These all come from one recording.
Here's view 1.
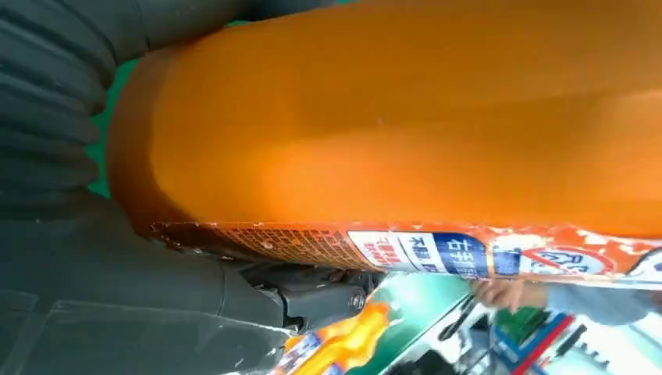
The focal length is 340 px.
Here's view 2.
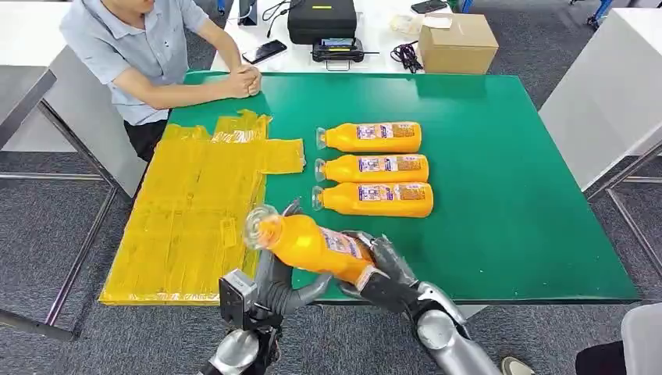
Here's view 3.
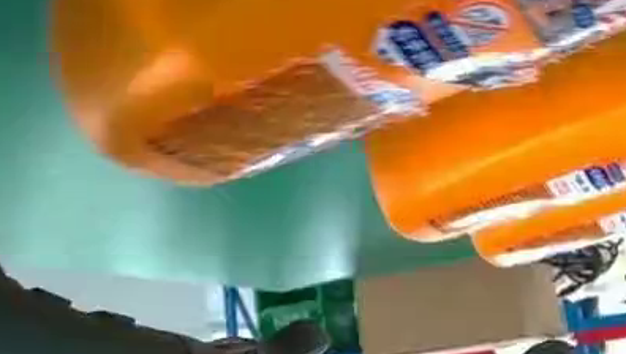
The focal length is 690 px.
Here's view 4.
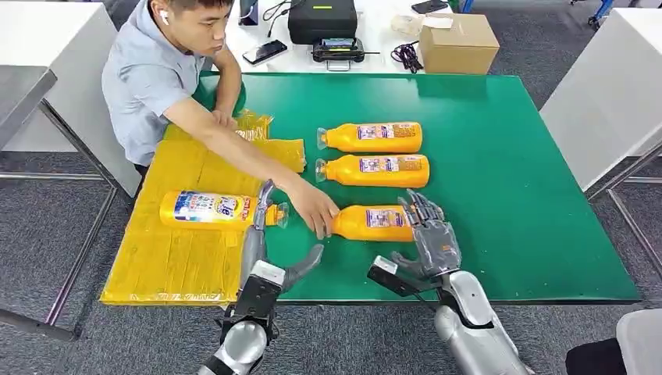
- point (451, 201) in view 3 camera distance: 1 foot
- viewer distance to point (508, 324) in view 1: 8 feet
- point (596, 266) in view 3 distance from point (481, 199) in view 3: 2 feet
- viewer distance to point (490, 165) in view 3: 1 foot
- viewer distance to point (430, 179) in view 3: 1 foot
